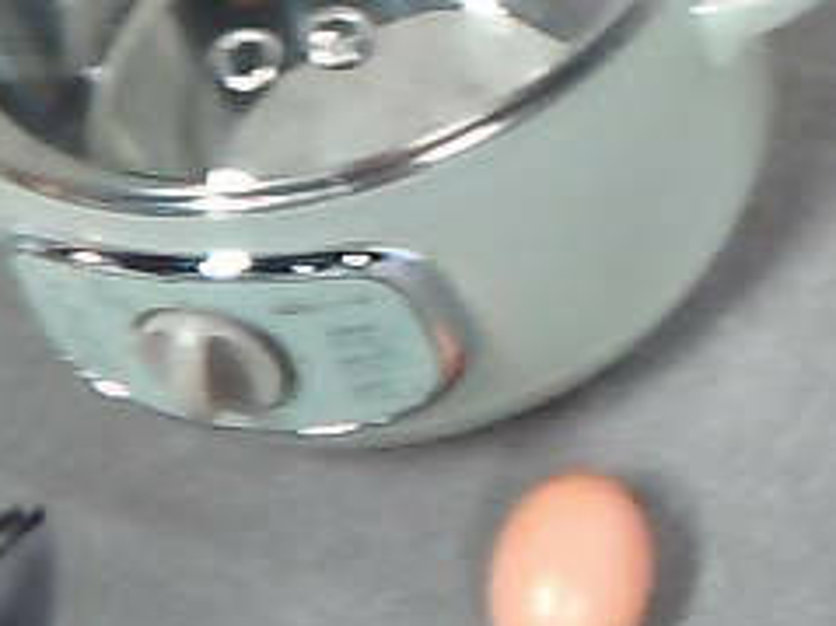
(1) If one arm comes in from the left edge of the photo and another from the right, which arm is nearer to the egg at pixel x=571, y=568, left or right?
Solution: right
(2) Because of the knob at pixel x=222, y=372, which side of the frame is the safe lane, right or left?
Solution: right
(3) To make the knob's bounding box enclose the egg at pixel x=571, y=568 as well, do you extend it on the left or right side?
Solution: right
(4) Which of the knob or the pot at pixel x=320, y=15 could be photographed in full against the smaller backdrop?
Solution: the knob
